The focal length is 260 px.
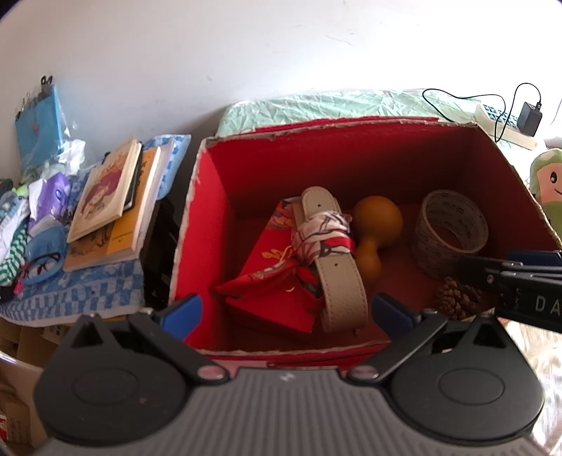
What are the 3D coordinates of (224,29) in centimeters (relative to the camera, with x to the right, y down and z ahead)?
(-13.1, -40.8, 39.4)

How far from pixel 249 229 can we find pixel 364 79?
1.463 ft

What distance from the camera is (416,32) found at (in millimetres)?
391

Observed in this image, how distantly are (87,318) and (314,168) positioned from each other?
239 millimetres

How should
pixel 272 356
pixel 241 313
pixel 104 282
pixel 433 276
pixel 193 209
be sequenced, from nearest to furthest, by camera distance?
pixel 272 356 → pixel 193 209 → pixel 241 313 → pixel 433 276 → pixel 104 282

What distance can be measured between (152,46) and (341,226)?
54.4 cm

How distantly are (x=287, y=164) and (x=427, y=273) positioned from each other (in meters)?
0.191

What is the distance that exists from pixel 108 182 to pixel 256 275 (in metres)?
0.360

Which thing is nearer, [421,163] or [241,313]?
[241,313]

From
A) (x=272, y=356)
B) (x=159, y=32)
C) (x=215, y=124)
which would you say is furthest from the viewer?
(x=215, y=124)

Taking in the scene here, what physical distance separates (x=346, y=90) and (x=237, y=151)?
0.418 meters

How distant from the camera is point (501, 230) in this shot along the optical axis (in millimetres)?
207

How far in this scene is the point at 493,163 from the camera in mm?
204

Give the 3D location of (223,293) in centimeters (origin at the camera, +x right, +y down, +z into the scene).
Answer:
(-5.5, 5.0, 20.6)

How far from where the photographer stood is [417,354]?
0.067 metres

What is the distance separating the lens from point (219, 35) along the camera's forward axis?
0.405 m

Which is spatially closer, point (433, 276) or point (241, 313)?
point (241, 313)

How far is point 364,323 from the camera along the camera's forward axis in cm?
18.2

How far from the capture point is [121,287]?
1.020ft

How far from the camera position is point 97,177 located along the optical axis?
16.16 inches

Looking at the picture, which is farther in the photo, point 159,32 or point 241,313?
point 159,32

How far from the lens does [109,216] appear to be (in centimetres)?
33.6

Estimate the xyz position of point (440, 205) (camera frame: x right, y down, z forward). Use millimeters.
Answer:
(176, -32, 271)
